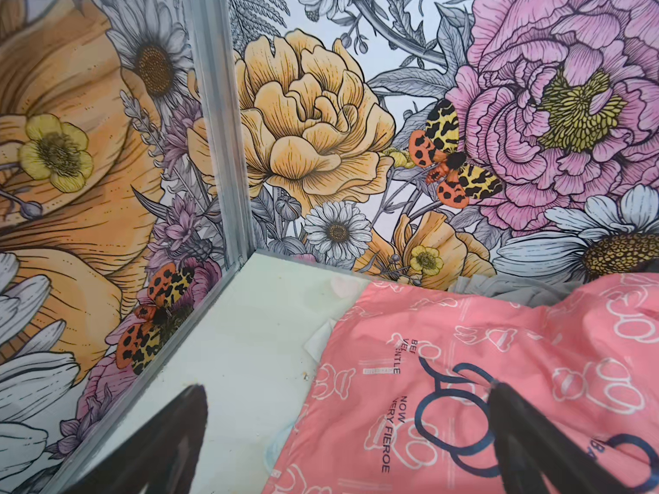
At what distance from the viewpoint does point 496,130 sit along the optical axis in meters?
0.375

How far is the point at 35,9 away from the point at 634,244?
0.720 metres

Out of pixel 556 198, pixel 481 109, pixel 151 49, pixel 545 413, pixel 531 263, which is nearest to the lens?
pixel 545 413

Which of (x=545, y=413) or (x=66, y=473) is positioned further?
(x=66, y=473)

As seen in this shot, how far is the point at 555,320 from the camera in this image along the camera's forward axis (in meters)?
0.292

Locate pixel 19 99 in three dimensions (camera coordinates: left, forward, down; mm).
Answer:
(247, 246, -111)

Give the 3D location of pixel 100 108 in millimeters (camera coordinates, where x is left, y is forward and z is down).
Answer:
(229, 304, -131)

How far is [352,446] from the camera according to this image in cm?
27.4

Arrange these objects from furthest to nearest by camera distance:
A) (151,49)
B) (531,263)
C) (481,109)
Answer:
(531,263), (481,109), (151,49)

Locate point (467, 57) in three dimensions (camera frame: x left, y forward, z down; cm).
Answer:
(-17.3, 34.3, -22.2)

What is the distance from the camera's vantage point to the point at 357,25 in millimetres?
361

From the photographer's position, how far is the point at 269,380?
382mm

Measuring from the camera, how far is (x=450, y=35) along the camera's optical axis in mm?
337

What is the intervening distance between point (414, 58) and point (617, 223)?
362 mm

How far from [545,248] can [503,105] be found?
22.5cm

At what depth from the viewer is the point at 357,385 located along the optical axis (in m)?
0.317

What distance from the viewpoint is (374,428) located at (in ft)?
0.899

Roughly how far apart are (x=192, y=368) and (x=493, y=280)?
1.436 feet

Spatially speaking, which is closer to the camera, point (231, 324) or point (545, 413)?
point (545, 413)

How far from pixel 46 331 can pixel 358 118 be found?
0.426m

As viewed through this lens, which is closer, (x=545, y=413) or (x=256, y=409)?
(x=545, y=413)

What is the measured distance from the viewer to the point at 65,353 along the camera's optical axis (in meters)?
0.329

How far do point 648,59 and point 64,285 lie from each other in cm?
66.4
